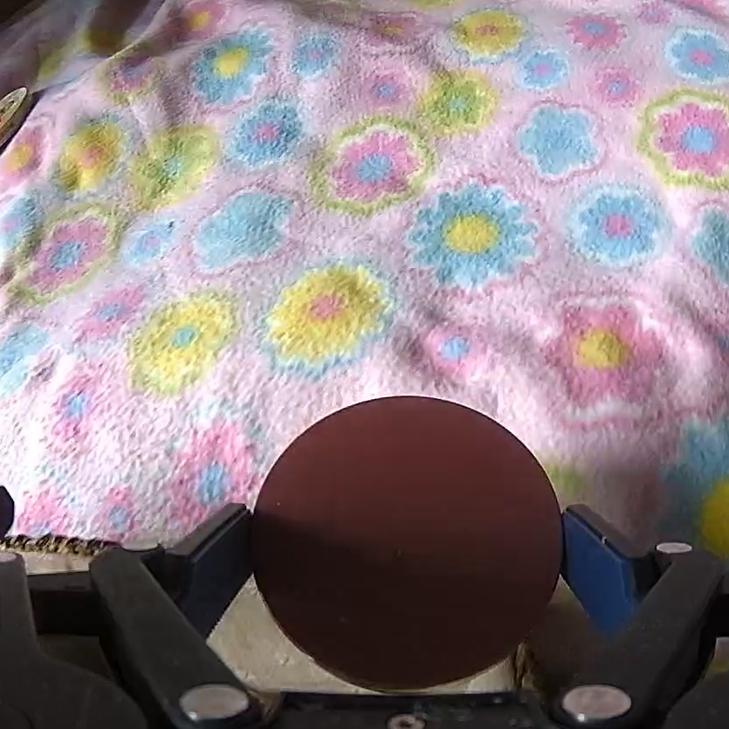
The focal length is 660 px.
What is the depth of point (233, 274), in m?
0.30
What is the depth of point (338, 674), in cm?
12.2
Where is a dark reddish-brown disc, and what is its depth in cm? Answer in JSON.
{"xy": [409, 526], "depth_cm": 13.1}
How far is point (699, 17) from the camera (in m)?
0.35
